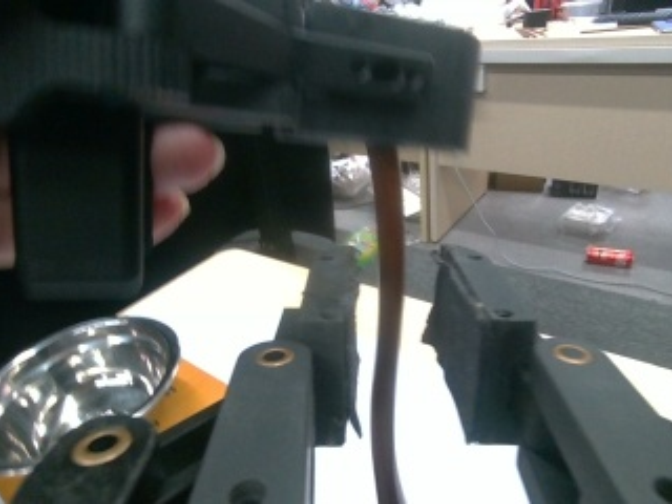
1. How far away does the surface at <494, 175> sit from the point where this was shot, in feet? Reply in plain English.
7.1 feet from the camera.
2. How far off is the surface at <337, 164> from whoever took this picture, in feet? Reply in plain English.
Estimated at 8.4 feet.
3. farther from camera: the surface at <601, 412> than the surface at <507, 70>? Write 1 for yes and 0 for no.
0
